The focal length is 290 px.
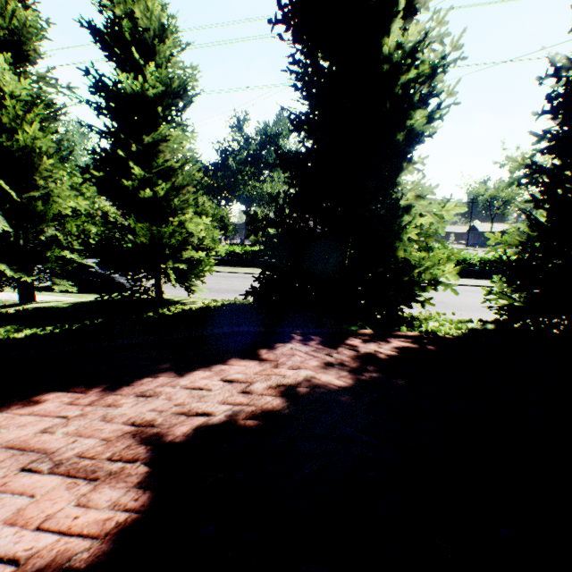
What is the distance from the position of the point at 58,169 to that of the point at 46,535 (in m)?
12.2

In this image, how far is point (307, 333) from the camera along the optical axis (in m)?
4.80

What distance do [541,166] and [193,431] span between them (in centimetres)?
837

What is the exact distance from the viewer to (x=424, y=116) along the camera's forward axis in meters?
5.58

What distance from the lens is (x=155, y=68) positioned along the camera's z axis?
299 inches

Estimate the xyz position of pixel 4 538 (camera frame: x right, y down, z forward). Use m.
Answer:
(-1.49, 1.34, 1.52)

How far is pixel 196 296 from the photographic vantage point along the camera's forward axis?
48.6ft

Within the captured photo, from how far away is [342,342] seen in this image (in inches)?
180

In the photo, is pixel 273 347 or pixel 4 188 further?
pixel 4 188

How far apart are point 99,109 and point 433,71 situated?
810 centimetres

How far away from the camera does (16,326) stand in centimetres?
604

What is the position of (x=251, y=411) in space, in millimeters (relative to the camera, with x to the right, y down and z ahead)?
(-317, 1158, 2637)

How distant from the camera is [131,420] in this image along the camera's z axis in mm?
2479

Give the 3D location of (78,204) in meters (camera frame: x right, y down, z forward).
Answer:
(-7.61, -3.00, 10.48)

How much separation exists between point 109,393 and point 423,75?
7600 mm

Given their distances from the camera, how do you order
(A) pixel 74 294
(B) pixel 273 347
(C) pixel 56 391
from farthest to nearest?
1. (A) pixel 74 294
2. (B) pixel 273 347
3. (C) pixel 56 391

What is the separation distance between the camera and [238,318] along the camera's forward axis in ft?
17.7

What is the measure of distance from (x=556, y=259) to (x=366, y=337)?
5.73m

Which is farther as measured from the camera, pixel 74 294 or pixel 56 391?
pixel 74 294

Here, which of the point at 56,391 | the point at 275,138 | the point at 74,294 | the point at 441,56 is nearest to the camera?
the point at 56,391

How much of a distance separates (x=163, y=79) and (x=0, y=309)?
8140 millimetres

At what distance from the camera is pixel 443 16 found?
17.1 feet
